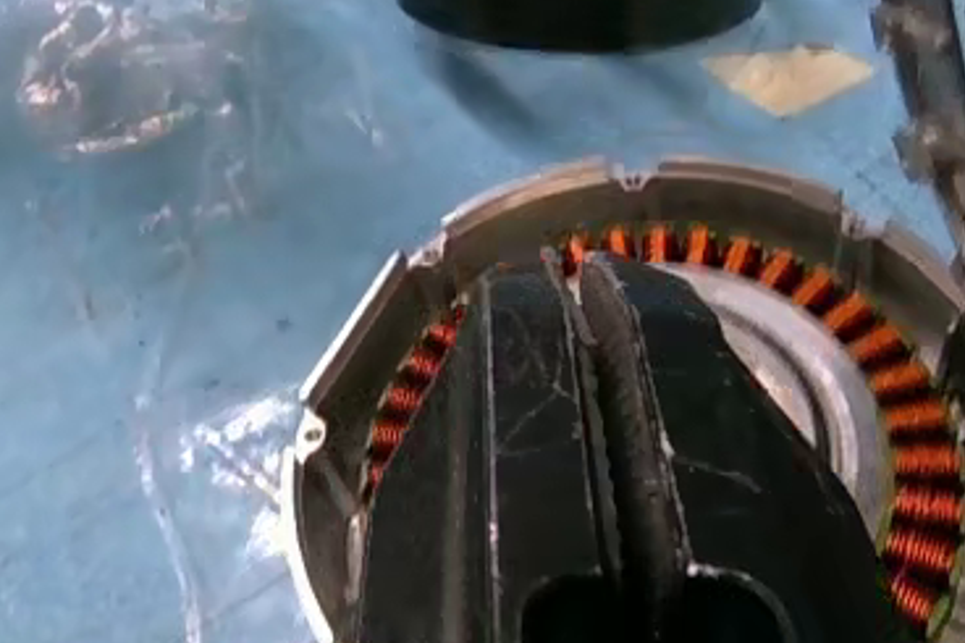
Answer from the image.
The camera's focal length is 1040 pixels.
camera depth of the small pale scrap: 8.6 in
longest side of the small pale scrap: 1.2 in
